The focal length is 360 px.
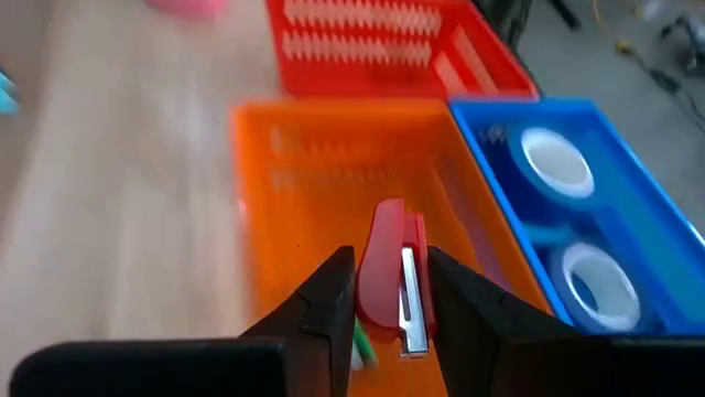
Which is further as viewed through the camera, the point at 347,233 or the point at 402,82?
the point at 402,82

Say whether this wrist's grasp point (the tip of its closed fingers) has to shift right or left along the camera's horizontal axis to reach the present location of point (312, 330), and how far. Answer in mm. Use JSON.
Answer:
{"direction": "left", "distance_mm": 18}

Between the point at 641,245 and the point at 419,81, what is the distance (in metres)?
0.189

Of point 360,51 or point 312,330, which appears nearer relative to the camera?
point 312,330

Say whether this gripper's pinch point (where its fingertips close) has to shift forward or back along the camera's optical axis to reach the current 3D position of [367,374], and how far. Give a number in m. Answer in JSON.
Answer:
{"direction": "forward", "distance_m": 0.052}

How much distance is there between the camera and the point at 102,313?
15.0cm

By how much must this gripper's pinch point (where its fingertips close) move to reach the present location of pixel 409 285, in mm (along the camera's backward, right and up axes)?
(17, 3, -4)

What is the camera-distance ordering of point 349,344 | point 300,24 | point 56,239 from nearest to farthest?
point 349,344, point 56,239, point 300,24

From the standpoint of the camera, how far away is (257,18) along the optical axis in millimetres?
286

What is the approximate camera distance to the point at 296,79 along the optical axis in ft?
0.839

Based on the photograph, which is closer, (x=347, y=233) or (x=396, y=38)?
(x=347, y=233)

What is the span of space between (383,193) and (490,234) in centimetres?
7.5

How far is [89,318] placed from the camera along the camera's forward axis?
148mm

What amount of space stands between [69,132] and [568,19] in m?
3.188

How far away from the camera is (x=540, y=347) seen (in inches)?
1.89

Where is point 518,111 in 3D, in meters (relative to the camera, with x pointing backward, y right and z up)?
(-0.210, 0.094, 0.051)

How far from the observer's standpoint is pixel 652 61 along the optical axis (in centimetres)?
255.7

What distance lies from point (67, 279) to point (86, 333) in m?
0.027

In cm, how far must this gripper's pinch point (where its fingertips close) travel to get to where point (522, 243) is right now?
7.2

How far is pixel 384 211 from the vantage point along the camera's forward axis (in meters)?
0.109

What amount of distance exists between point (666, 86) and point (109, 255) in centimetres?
323.2

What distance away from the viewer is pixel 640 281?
20.2 cm

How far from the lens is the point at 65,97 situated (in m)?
0.203

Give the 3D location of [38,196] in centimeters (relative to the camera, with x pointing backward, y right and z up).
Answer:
(-16.9, -15.4, 0.1)

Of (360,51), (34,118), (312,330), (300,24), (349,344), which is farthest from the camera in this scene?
(360,51)

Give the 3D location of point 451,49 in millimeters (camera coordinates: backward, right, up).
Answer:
(-280, 73, 118)

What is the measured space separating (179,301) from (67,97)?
14.2 centimetres
